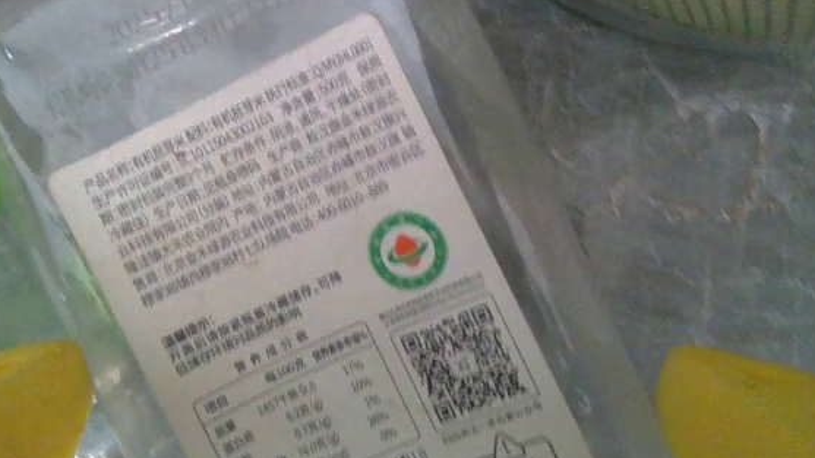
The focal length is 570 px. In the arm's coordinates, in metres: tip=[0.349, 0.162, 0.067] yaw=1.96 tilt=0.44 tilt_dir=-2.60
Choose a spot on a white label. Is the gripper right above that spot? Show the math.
White label: at (284, 245)
Going straight down, the gripper lands at: (375, 369)
Offset right in the image: about -0.014 m
Offset up in the image: about 0.021 m
Image right, in the arm's axes = (cos(yaw), sin(yaw)) = (cos(1.96), sin(1.96)) = (-0.379, 0.925)
Image up, in the arm's axes = (-sin(yaw), cos(yaw)) = (-0.925, -0.379)
Move = offset right * image right + offset up * image up = -0.014 * (-0.379, 0.925) + 0.021 * (-0.925, -0.379) = (-0.014, -0.021) m
New position = tip + move = (0.349, 0.162) + (-0.014, -0.021) = (0.335, 0.141) m
Distance to move = sqrt((-0.014)^2 + (-0.021)^2) = 0.025 m
Lined up (within 0.02 m)? 0.025 >= 0.02, so no
